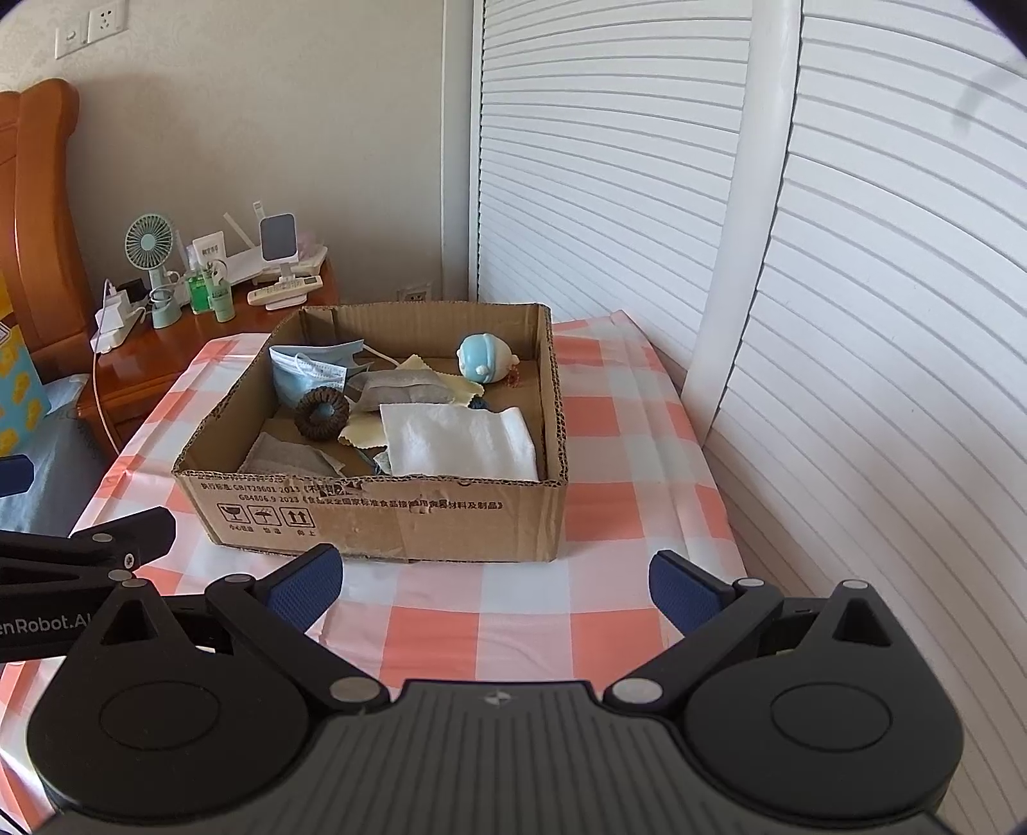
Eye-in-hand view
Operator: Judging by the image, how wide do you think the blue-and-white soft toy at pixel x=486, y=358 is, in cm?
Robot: 5.0 centimeters
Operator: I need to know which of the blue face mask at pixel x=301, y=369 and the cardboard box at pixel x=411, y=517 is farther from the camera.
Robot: The blue face mask
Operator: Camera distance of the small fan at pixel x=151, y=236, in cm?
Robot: 62.8 centimeters
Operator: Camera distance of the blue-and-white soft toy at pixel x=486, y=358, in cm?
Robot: 41.8 centimeters
